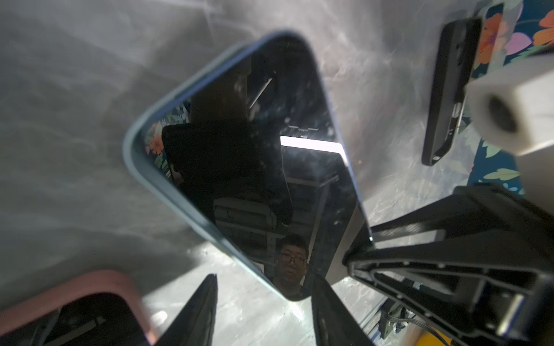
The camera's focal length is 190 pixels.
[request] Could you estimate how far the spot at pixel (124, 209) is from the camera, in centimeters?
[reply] 8.0 centimeters.
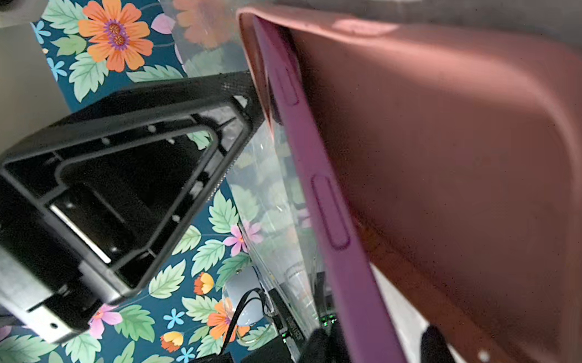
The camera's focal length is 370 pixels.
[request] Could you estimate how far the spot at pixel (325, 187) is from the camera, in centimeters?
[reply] 8.3 centimeters.
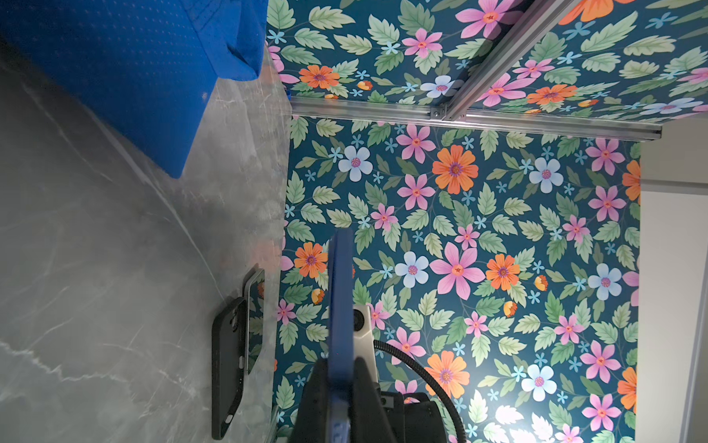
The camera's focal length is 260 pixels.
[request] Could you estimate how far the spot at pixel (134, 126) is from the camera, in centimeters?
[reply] 12.4 centimeters.
